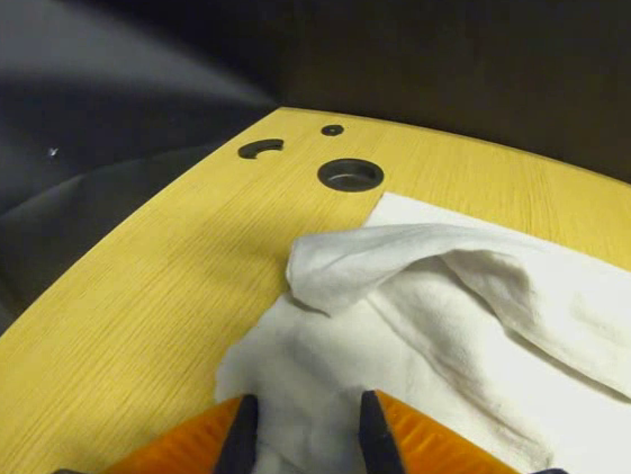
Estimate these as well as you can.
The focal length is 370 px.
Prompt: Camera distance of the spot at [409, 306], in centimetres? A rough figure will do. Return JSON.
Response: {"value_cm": 16}

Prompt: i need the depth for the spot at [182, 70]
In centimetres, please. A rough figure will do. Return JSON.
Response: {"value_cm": 36}

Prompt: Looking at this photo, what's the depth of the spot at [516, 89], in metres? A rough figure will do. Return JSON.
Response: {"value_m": 0.26}

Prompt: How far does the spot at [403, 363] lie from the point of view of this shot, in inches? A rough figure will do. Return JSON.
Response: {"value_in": 6}

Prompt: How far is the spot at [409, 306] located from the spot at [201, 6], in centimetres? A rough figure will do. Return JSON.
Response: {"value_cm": 36}

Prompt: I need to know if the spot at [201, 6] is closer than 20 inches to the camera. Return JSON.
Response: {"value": true}

